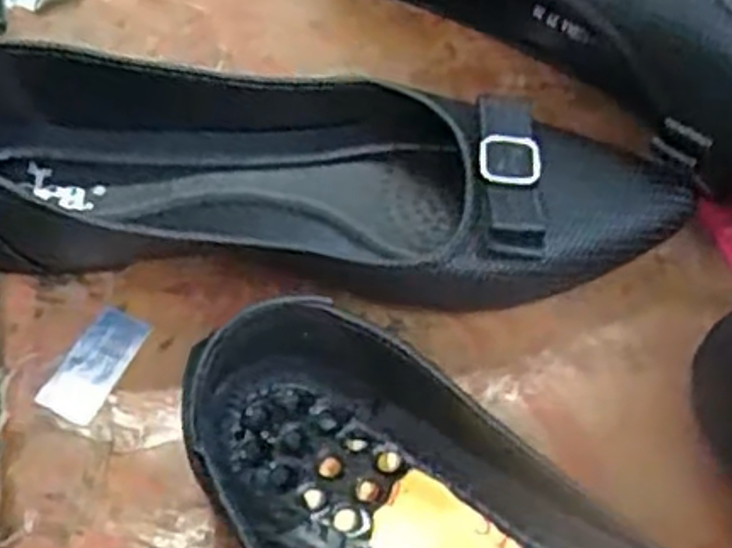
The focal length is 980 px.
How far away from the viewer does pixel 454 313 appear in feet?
1.135

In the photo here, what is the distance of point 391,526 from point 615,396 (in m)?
0.089

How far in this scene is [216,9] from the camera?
17.11 inches

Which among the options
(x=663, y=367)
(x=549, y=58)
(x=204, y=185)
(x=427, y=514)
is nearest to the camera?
(x=427, y=514)

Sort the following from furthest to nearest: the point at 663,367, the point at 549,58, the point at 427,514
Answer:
the point at 549,58, the point at 663,367, the point at 427,514

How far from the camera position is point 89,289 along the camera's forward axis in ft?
1.175

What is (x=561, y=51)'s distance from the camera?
423 mm

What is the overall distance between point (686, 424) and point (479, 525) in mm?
78

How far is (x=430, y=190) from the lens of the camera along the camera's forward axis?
0.370 meters

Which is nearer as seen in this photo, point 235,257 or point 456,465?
point 456,465

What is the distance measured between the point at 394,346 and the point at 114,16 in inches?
9.41

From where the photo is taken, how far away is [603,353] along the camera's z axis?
33.6cm

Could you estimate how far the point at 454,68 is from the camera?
41.7cm

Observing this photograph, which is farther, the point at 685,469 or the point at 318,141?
the point at 318,141

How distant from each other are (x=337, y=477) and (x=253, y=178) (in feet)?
0.399

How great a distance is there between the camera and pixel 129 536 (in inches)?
12.02

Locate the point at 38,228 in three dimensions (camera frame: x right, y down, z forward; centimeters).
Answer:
(-10.4, -1.5, 32.2)

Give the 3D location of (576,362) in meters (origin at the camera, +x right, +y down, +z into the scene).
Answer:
(0.073, 0.031, 0.334)

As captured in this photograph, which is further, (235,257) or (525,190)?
(235,257)

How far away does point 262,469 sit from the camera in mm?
307

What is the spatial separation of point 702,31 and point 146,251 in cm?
20.6

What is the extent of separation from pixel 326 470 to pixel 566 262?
0.341ft

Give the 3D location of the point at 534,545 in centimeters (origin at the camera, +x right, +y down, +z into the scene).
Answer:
(5.0, 8.1, 29.1)
